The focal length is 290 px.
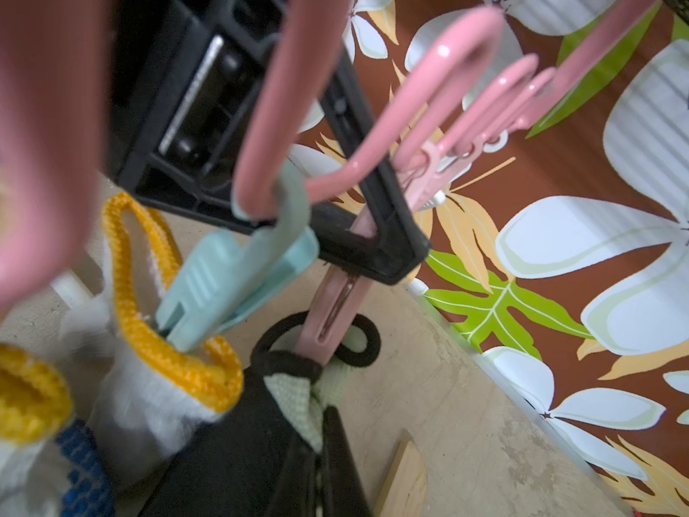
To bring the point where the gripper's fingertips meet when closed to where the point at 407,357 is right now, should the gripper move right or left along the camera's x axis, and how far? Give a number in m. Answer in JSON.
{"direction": "right", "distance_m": 0.075}

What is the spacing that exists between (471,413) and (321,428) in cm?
30.7

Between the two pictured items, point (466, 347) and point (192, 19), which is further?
point (466, 347)

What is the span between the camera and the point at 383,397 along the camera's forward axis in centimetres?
28.1

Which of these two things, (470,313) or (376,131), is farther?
(470,313)

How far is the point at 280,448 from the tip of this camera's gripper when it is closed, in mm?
14

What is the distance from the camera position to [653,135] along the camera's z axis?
24.2cm

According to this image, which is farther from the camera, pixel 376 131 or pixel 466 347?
pixel 466 347

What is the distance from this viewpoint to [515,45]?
24.9 cm

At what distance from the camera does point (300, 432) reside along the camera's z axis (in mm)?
81

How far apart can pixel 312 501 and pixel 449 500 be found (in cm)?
27.0

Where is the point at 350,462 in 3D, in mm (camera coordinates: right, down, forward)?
(1, 46, 71)

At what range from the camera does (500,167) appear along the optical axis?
0.30 meters

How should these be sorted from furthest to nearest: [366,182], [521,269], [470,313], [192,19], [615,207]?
[470,313]
[521,269]
[615,207]
[366,182]
[192,19]

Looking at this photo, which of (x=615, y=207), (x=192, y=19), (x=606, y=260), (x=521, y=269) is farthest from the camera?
(x=521, y=269)

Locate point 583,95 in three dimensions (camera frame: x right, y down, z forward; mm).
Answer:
(186, -119, 247)

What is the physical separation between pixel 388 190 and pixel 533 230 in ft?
0.96

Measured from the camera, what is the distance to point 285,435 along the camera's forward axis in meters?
0.09

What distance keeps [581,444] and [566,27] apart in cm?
46.0

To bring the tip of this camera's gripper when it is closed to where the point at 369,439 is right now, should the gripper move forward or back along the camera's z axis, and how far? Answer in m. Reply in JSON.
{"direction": "forward", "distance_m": 0.159}

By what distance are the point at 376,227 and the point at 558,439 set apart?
0.49 meters

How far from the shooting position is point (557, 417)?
0.42 m

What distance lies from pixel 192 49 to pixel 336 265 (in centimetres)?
6.3

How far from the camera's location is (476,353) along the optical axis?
1.374ft

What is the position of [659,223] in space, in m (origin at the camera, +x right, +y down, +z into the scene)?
(0.260, -0.027, 0.268)

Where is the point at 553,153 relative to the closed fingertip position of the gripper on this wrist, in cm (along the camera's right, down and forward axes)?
(19.0, -13.7, 17.9)

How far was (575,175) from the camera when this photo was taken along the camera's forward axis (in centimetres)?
27.6
